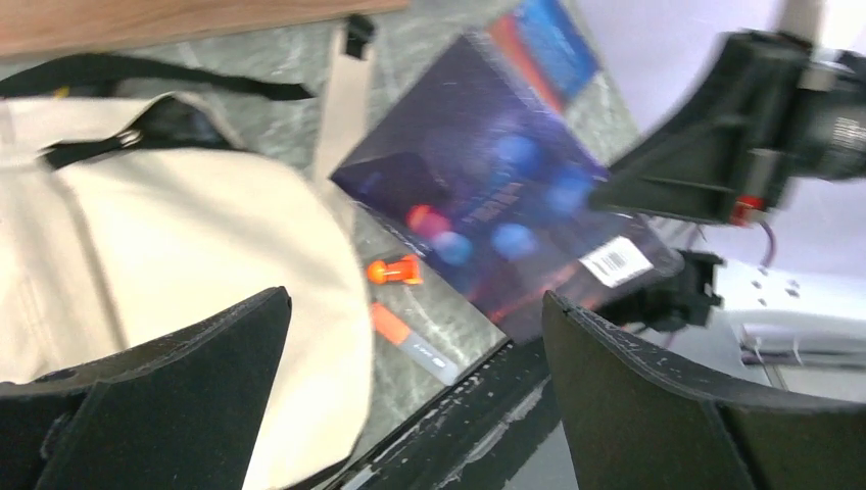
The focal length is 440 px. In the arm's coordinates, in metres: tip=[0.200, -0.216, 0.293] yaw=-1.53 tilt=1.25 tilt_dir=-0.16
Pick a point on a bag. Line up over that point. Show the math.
Bag: pixel (160, 222)
Going straight down, the gripper lands at: (262, 350)
Gap right in the image: about -0.088 m
Gap up in the image: about 0.074 m
Image right, in the arm's axes = (cos(yaw), sin(yaw)) = (cos(-1.53), sin(-1.53)) = (0.041, -0.999)
Image up, in the arm's axes = (-sin(yaw), cos(yaw)) = (0.999, 0.041)
Move = gap right * image right + gap up * image up = -0.088 * (0.041, -0.999) + 0.074 * (0.999, 0.041) = (0.070, 0.091) m
Target = tip + move = (0.200, -0.216) + (0.070, 0.091) = (0.270, -0.125) m
Length of the move = sqrt(0.070^2 + 0.091^2) = 0.115 m
Lined up to begin with (within 0.02 m)? 0.115 >= 0.02, so no
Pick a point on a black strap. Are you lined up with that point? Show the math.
Black strap: pixel (80, 70)
Going straight down, the gripper lands at: (262, 350)
Gap right in the image: about -0.164 m
Gap up in the image: about 0.200 m
Image right, in the arm's axes = (cos(yaw), sin(yaw)) = (cos(-1.53), sin(-1.53)) = (0.041, -0.999)
Image up, in the arm's axes = (-sin(yaw), cos(yaw)) = (0.999, 0.041)
Move = gap right * image right + gap up * image up = -0.164 * (0.041, -0.999) + 0.200 * (0.999, 0.041) = (0.193, 0.172) m
Target = tip + move = (0.200, -0.216) + (0.193, 0.172) = (0.393, -0.044) m
Length of the move = sqrt(0.193^2 + 0.172^2) = 0.259 m
Lined up (within 0.02 m)? 0.259 >= 0.02, so no
